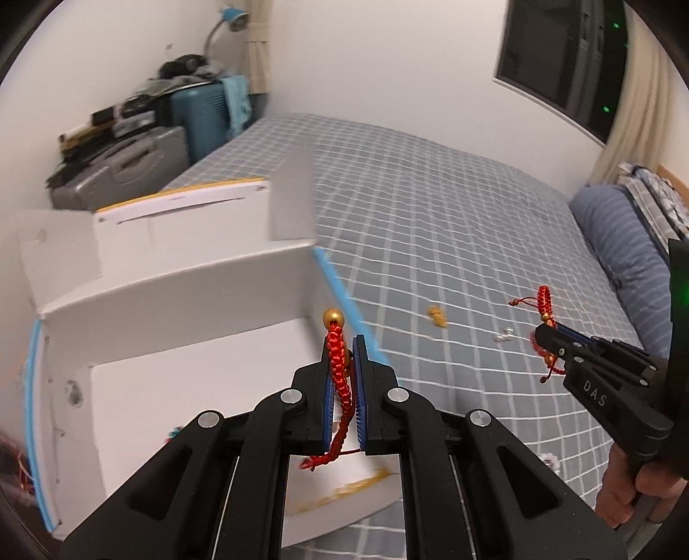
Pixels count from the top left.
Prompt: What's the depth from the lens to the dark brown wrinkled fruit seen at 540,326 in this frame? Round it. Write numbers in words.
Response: not in frame

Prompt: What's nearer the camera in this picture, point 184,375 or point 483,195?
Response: point 184,375

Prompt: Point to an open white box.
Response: 181,301

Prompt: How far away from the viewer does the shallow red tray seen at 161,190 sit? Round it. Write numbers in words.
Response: no shallow red tray visible

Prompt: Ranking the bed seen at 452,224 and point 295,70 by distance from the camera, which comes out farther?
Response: point 295,70

